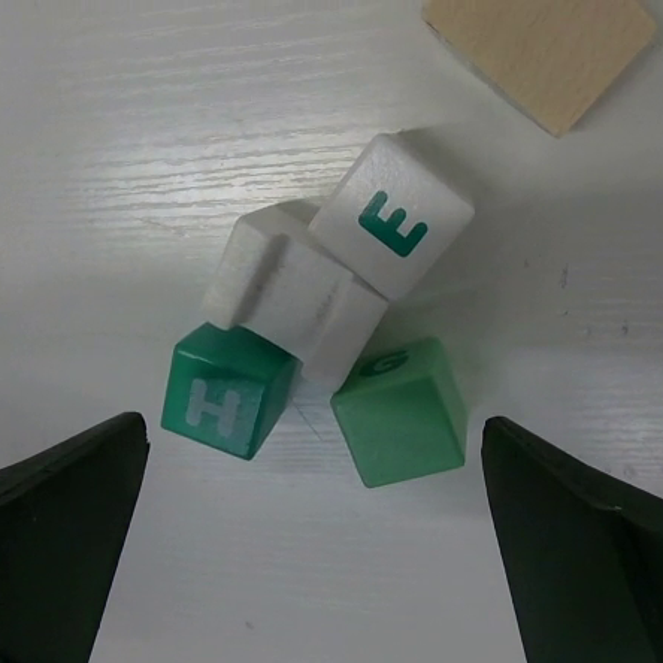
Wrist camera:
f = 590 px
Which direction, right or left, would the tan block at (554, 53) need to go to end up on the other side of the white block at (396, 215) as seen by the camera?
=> left
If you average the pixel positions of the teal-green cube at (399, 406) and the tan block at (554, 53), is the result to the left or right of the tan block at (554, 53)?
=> left
